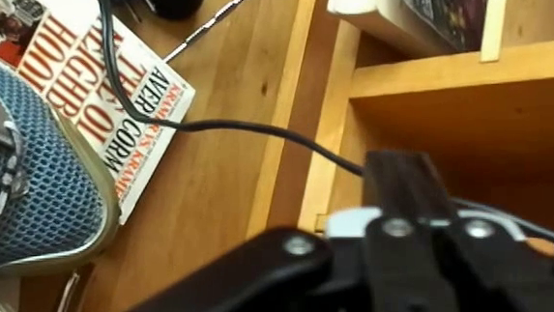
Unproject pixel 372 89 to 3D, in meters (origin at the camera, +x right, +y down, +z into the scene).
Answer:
(0.049, -0.034, 0.363)

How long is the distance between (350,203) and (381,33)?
91mm

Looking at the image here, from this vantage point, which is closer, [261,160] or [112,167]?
[112,167]

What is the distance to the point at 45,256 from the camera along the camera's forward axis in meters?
0.352

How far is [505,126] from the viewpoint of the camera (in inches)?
14.12

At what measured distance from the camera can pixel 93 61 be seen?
42.4cm

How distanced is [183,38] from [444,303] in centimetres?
42.2

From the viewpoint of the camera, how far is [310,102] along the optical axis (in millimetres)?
549

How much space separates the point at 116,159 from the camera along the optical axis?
1.418 feet

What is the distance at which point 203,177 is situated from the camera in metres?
0.509

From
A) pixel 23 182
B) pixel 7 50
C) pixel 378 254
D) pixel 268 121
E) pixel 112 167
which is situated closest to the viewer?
pixel 378 254

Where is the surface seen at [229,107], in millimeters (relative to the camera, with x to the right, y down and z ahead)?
(-36, -37, 530)

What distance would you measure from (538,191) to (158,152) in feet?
0.777

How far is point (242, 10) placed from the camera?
544 mm

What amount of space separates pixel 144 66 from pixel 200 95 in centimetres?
6.8

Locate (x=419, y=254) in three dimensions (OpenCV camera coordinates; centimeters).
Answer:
(2.3, 1.6, 11.8)

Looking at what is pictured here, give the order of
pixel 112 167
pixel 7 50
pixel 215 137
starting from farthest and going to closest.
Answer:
pixel 215 137
pixel 112 167
pixel 7 50

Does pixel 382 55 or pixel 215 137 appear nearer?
pixel 382 55

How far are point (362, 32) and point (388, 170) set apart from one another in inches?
9.48

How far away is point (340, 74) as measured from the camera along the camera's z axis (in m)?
0.382

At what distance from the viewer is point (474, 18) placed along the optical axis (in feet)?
1.328

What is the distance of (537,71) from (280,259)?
224 millimetres
